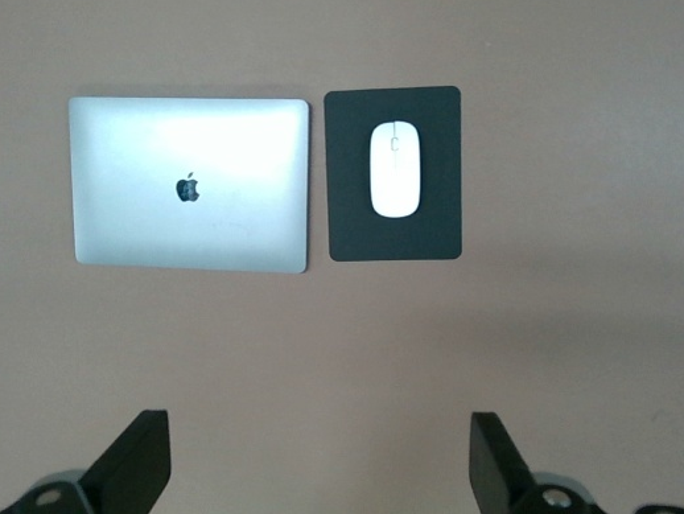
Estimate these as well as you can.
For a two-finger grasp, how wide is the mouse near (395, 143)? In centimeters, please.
5.9 cm
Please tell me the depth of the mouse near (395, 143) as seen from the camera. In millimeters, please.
612 mm
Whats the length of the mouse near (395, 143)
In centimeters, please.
11.5 cm
